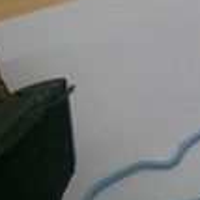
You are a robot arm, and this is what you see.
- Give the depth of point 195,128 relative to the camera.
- Roughly 31.6 cm
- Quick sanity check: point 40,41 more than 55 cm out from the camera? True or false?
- False
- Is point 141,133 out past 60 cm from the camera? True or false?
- False
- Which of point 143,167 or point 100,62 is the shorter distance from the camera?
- Point 143,167
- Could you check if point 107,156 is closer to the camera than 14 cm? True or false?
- False
